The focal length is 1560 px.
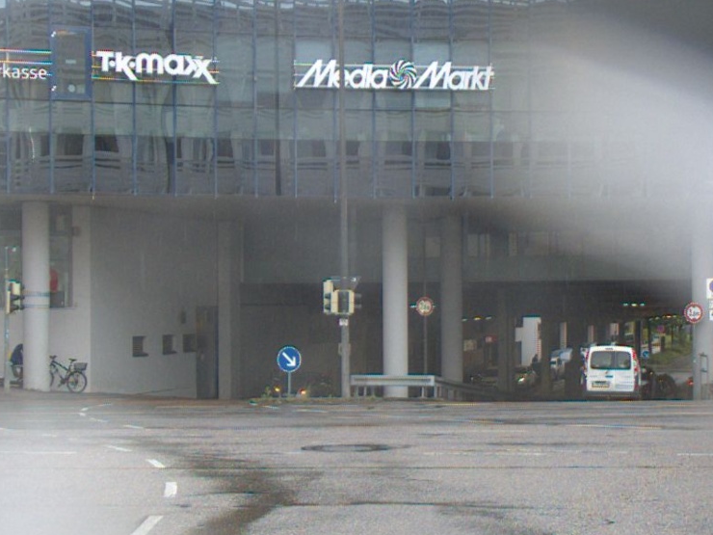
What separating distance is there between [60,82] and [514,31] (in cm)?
1374

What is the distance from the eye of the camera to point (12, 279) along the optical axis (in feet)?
145

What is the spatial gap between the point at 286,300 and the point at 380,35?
23.1 metres

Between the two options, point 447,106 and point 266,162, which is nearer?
point 266,162

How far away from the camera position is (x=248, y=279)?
199ft

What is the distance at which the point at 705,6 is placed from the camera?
1874 inches

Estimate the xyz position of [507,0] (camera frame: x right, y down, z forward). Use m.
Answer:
(4.60, -7.76, 47.49)

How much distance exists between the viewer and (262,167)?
152 feet

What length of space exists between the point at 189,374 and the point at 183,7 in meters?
15.9

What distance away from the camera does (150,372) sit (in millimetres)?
53883

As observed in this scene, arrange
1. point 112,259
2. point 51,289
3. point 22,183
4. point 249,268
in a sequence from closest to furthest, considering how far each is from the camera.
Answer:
1. point 22,183
2. point 51,289
3. point 112,259
4. point 249,268

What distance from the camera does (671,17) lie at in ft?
156

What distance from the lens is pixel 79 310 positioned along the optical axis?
163ft

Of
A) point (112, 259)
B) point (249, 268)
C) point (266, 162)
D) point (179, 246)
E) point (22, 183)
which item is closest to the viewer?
point (266, 162)

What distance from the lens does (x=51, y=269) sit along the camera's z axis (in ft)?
155

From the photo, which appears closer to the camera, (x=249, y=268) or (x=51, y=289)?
(x=51, y=289)

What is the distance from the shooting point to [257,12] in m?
46.4

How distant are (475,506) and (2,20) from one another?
34.0 metres

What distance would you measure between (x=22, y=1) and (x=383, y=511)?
112ft

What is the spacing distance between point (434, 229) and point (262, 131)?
45.5 feet

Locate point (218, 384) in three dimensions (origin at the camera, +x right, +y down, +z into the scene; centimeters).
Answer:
(-533, 429, 5983)

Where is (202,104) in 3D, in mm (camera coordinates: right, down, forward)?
(-4560, -4597, 46292)

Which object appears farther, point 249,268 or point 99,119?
point 249,268
